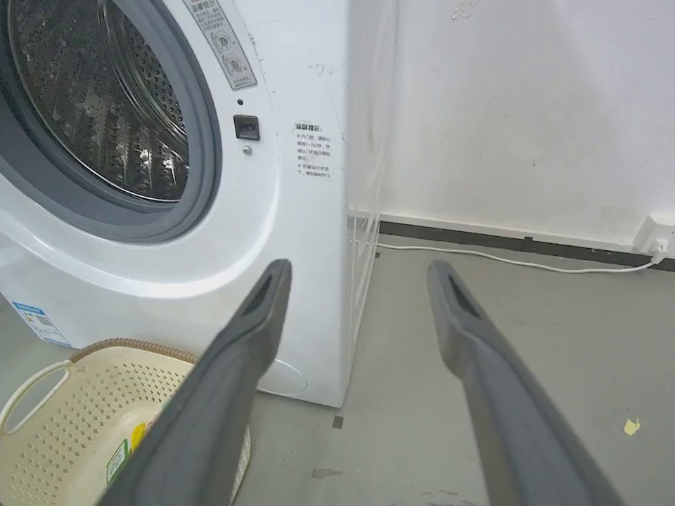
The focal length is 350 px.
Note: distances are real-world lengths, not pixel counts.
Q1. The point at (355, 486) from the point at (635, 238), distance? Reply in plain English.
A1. Measured point to point, the point at (355, 486) and the point at (635, 238) are 86.6 centimetres apart.

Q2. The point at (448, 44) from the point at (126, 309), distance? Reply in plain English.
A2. Measured point to point, the point at (448, 44) and the point at (126, 309) are 74.8 centimetres apart.

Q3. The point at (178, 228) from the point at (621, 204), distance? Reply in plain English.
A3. Measured point to point, the point at (178, 228) and the point at (621, 204) are 92.8 centimetres apart.

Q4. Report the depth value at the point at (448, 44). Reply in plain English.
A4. The range from the camera to the point at (448, 44) is 68.8 centimetres.

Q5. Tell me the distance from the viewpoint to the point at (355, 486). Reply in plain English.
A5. The z-distance from the camera to the point at (355, 486) is 51.6 centimetres.

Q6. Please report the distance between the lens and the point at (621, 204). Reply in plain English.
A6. The range from the camera to the point at (621, 204) is 77.6 centimetres.

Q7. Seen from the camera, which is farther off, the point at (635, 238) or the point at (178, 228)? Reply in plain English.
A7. As for the point at (635, 238) and the point at (178, 228), the farther away is the point at (635, 238).

